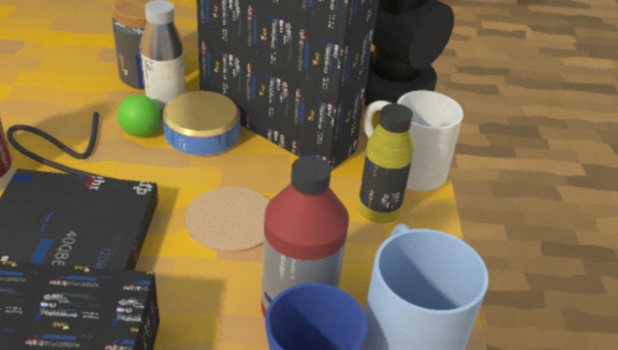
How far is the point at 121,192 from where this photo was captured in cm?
69.0

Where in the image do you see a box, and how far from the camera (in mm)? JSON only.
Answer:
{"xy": [29, 333], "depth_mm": 510}

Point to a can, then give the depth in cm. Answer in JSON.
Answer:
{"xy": [202, 124], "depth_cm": 76.9}

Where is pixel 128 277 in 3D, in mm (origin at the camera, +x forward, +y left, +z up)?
(557, 143, -81)

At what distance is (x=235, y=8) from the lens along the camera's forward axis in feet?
2.430

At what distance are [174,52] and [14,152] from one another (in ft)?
0.665

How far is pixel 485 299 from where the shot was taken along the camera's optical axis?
1600 millimetres

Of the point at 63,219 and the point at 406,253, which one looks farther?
the point at 63,219

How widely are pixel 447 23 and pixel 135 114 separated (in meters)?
0.372

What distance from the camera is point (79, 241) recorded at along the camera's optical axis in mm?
637

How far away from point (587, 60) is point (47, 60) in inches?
81.03

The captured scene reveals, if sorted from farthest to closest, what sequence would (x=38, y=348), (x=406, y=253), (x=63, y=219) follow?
1. (x=63, y=219)
2. (x=406, y=253)
3. (x=38, y=348)

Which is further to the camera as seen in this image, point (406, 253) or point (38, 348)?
point (406, 253)

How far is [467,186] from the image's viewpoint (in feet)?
6.247

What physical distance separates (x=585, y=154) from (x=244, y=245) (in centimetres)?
163.3

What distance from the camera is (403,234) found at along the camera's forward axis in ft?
1.838

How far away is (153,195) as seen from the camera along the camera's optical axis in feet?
2.290

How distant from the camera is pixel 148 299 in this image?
21.57 inches

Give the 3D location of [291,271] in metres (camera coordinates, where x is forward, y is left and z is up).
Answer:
(0.553, 0.014, -0.075)
